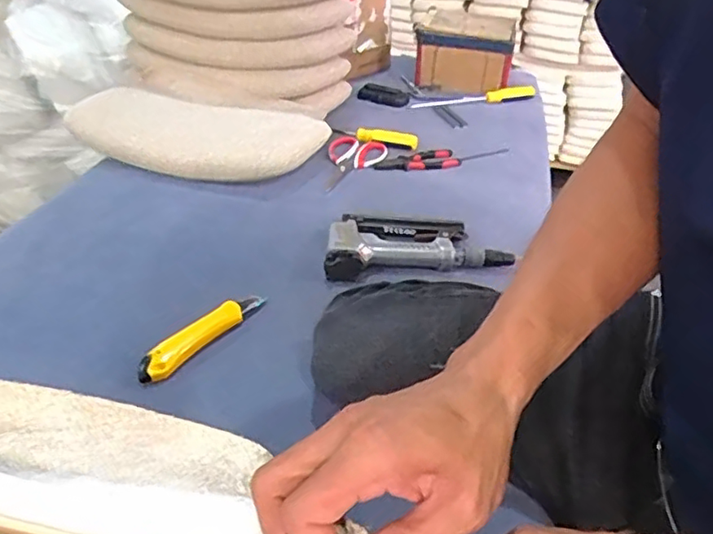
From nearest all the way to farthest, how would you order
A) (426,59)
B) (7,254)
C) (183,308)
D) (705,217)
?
(705,217) → (183,308) → (7,254) → (426,59)

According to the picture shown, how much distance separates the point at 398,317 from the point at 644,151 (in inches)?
10.54

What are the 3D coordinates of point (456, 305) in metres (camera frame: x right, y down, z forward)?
(0.092, 0.035, 0.538)

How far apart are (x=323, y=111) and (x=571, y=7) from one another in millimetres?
1413

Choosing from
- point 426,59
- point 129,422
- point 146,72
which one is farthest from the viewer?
point 426,59

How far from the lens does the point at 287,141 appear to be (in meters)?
0.96

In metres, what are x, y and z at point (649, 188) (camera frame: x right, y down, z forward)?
(0.172, -0.046, 0.338)

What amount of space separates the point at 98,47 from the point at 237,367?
1.31 m

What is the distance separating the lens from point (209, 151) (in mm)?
961

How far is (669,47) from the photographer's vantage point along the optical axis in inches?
11.27

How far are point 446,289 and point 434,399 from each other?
280mm

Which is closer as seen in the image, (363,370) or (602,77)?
(363,370)

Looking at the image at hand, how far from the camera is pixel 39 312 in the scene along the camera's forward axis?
0.72 m

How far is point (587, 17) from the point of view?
2.10 m

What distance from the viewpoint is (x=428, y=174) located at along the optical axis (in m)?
1.01

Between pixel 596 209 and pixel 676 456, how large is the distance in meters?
0.19

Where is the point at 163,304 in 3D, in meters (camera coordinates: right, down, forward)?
(-0.233, 0.045, 0.743)

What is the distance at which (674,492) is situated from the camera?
409mm

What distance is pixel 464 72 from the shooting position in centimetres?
130.5

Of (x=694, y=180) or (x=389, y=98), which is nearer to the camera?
(x=694, y=180)

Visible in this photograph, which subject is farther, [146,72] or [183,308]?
[146,72]

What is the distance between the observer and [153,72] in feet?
3.81

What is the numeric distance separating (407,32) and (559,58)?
0.58 m
